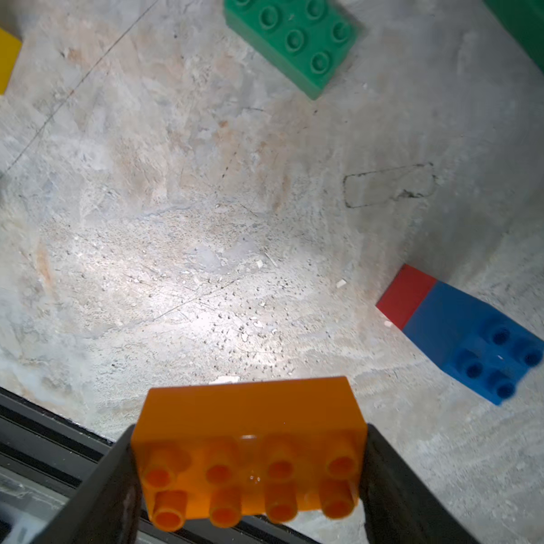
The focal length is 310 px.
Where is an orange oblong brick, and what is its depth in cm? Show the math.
Position in the image: (246, 414)
Edges: (136, 461), (364, 447)
Apparent size = sqrt((364 - 136)**2 + (461 - 447)**2) = 228 px
Real size ~ 6.2 cm
Distance from the camera = focal length * real size / apparent size = 310 * 6.2 / 228 = 8.4 cm
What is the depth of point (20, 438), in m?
0.230
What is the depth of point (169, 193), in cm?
19.2
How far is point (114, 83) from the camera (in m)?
0.180
